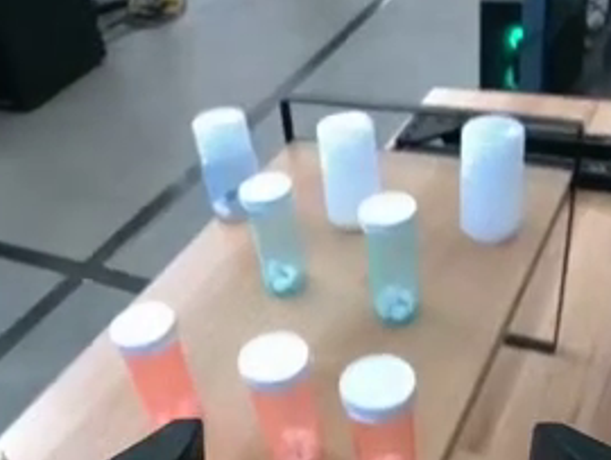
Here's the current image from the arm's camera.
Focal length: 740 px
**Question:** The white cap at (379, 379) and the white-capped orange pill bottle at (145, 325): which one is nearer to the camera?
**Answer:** white cap

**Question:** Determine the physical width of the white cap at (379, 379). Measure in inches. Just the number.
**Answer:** 1

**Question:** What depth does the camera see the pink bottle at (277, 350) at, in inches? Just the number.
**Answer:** 11

